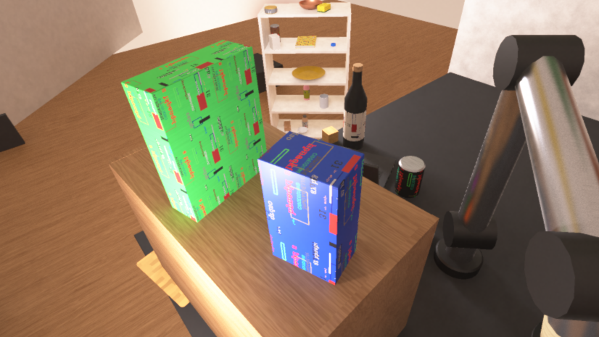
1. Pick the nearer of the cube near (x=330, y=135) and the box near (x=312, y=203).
The box
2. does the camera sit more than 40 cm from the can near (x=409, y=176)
Yes
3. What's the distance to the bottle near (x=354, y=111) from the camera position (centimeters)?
Approximately 111.9 cm
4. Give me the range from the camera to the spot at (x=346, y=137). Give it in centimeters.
Approximately 119.6 cm
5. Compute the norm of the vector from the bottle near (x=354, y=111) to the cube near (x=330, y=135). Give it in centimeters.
Approximately 14.7 cm
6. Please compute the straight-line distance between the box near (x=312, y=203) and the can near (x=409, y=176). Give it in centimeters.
Approximately 67.1 cm
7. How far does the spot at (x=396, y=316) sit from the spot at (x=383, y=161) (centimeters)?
Approximately 61.5 cm
